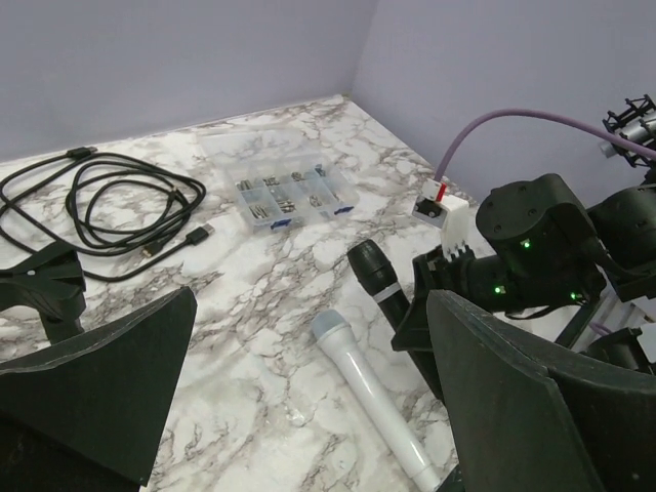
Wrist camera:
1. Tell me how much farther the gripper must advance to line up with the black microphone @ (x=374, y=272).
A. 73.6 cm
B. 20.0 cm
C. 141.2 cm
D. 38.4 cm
B
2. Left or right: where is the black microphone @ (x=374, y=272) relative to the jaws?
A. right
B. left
A
